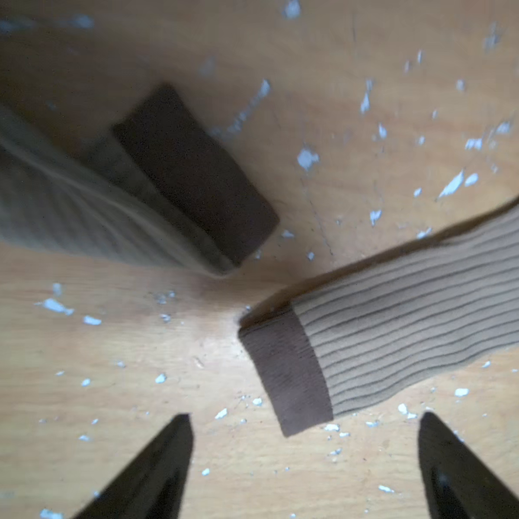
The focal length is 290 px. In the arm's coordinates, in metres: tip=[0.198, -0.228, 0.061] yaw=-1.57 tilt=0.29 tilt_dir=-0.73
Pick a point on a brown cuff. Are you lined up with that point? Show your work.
Brown cuff: pixel (275, 341)
Spot straight below the gripper: (273, 342)
Offset right in the image ≈ 0.001 m
Offset up in the image ≈ 0.000 m
Image right, in the arm's axes = (cos(yaw), sin(yaw)) = (cos(-1.57), sin(-1.57)) = (0.001, -1.000)
Image up, in the arm's axes = (-sin(yaw), cos(yaw)) = (1.000, 0.001)
Move = offset right × image right + offset up × image up = 0.001 × (0.001, -1.000) + 0.000 × (1.000, 0.001) = (0.000, -0.001) m
Goal = tip + move = (0.198, -0.228) + (0.000, -0.001) = (0.198, -0.229) m
Length of the move = √(0.000² + (-0.001)²) = 0.001 m
Lined up (within 0.02 m)? 0.001 < 0.02, so yes
